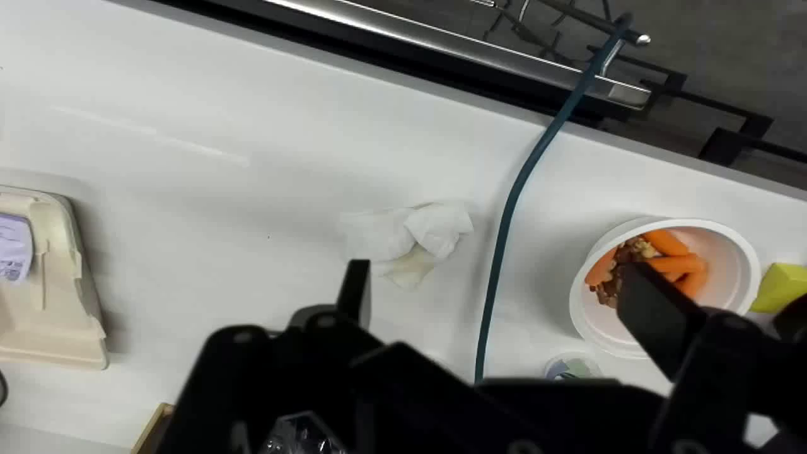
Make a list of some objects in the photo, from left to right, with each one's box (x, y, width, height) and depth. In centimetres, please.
- beige plastic container: [0, 186, 108, 184], 51.5 cm
- crumpled white tissue: [338, 202, 135, 87], 43.4 cm
- white bowl: [569, 217, 192, 141], 40.9 cm
- orange baby carrot: [584, 248, 32, 38], 43.4 cm
- orange baby carrot: [642, 230, 47, 26], 41.6 cm
- orange baby carrot: [647, 254, 58, 19], 41.9 cm
- yellow sponge: [751, 263, 56, 50], 43.4 cm

